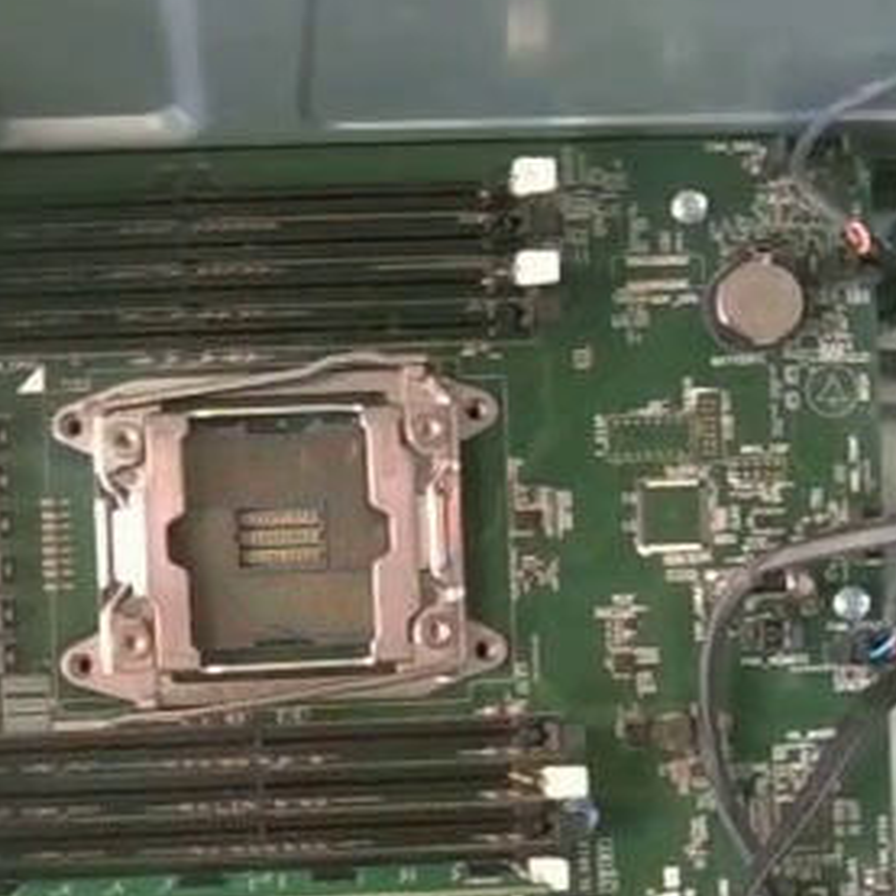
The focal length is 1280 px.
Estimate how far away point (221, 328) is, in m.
0.297
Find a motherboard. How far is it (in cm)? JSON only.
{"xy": [153, 596], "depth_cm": 29.1}
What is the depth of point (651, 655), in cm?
30.1
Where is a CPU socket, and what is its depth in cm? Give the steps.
Pixel: (283, 561)
Endpoints: (98, 540), (460, 530)
Apparent span = √((460 − 98)² + (540 − 530)²) = 362 px
True span ≈ 8.4 cm
Distance = focal length × true span ÷ apparent span = 1280 × 8.4 ÷ 362 = 29.7 cm
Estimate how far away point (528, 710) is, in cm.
30.0
